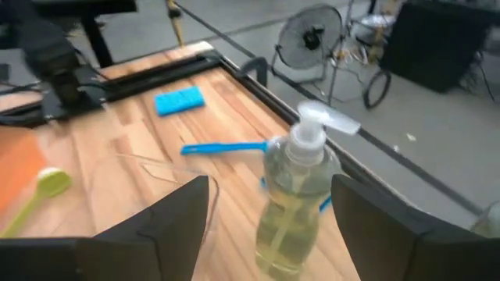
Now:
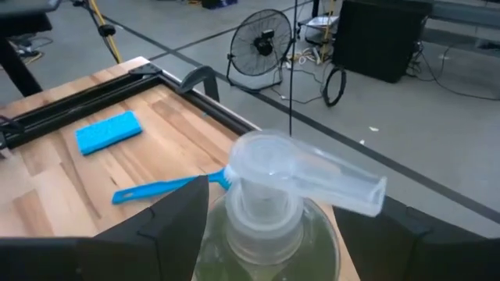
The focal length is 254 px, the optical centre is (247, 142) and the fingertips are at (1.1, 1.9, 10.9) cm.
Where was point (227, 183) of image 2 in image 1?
[269, 150]
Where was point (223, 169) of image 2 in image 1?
[266, 142]
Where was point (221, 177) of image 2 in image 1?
[264, 146]
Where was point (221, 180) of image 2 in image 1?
[264, 148]
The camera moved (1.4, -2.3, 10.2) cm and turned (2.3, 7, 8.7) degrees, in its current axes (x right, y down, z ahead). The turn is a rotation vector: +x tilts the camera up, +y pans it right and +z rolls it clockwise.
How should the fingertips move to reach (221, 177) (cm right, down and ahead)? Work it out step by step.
Match in image 1: (264, 146)
Lens distortion: small
With the camera's turn undone = (264, 146) rotated by (-2.3, -7, -8.7) degrees = (234, 156)
Shift in y = 156 − 177 = -21 px
Pixels from centre = 156 − 142 = 14 px
Depth = (focal length × move down − pixels from centre × move ahead) ÷ shift = (254 × (-2.3) − 14 × 10.2) ÷ (-21) = (-584.2 − 142.8) ÷ (-21) = -727 ÷ (-21) = 34.6 cm
Right of the camera = (x − centre x) × depth ÷ focal length = (221 − 247) × 34.6 ÷ 254 = -3.5 cm
Down from the camera = (y − centre y) × depth ÷ focal length = (177 − 142) × 34.6 ÷ 254 = 4.8 cm
From the fingertips = (right, down, depth) − fingertips = (-3.5, 4.8, 34.6) − (1.1, 1.9, 10.9) = (-4.6, 2.9, 23.7) cm
Between the fingers? no
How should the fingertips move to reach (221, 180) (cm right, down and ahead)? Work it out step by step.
Match in image 1: (264, 148)
Lens distortion: small
With the camera's turn undone = (264, 148) rotated by (-2.3, -7, -8.7) degrees = (235, 158)
Shift in y = 158 − 180 = -22 px
Pixels from centre = 158 − 142 = 16 px
Depth = (focal length × move down − pixels from centre × move ahead) ÷ shift = (254 × (-2.3) − 16 × 10.2) ÷ (-22) = (-584.2 − 163.2) ÷ (-22) = -747.4 ÷ (-22) = 34.0 cm
Right of the camera = (x − centre x) × depth ÷ focal length = (221 − 247) × 34.0 ÷ 254 = -3.5 cm
Down from the camera = (y − centre y) × depth ÷ focal length = (180 − 142) × 34.0 ÷ 254 = 5.1 cm
From the fingertips = (right, down, depth) − fingertips = (-3.5, 5.1, 34.0) − (1.1, 1.9, 10.9) = (-4.6, 3.2, 23.1) cm
Between the fingers? no
